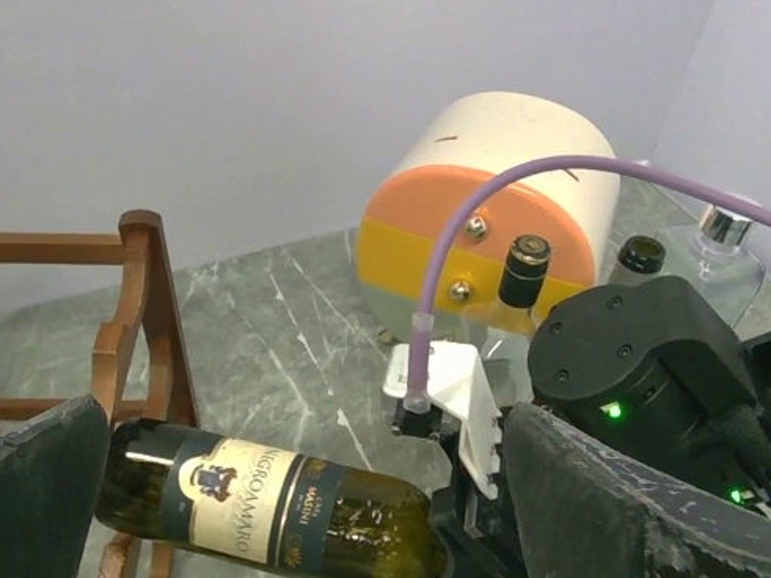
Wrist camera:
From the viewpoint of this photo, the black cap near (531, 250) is 46.2 cm away.
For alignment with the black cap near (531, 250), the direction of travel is right.
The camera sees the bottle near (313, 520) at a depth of 37.5 cm.
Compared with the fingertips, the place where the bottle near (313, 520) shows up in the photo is lower.
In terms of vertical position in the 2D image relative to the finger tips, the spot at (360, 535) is further down.
